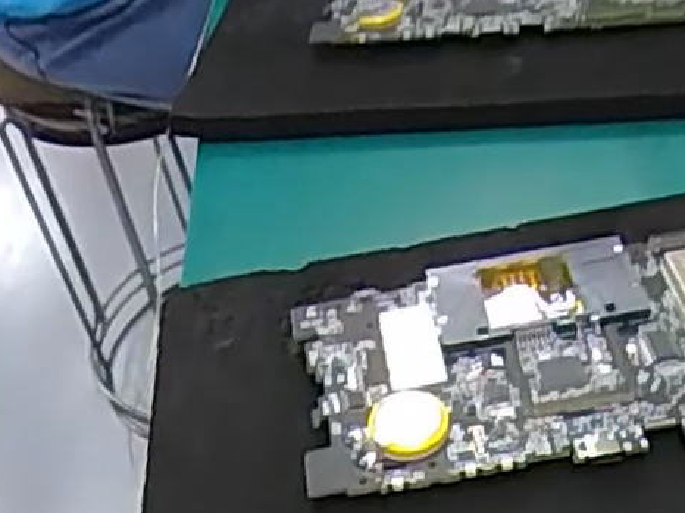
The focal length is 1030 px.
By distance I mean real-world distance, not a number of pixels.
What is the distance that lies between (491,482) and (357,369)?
0.051 m

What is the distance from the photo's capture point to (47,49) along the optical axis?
89.3 cm

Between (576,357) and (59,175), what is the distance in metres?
1.002

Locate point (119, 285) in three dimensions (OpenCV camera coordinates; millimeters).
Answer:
(-277, 38, 1308)

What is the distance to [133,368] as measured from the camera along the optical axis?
4.498 feet

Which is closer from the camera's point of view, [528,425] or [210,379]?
[528,425]

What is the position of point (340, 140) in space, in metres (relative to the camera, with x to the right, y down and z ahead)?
(-0.001, -0.042, 0.382)

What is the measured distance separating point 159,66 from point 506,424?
69.0 centimetres

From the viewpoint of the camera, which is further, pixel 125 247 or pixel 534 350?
pixel 125 247

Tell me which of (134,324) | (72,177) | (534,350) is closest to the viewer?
(534,350)

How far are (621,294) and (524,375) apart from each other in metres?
0.037

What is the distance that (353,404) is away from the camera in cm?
26.2

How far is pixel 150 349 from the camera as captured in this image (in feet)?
4.395

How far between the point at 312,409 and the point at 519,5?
197 mm

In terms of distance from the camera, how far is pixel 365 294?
29.2 centimetres

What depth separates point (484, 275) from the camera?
0.287 m

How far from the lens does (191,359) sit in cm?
29.9

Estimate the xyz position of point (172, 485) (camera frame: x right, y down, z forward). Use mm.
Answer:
(-43, 59, 263)

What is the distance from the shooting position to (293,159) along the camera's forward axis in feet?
1.248

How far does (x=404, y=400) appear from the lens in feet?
0.843

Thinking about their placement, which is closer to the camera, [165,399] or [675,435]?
[675,435]

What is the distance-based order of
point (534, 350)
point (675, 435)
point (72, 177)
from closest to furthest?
1. point (675, 435)
2. point (534, 350)
3. point (72, 177)

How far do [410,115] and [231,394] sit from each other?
0.139 metres
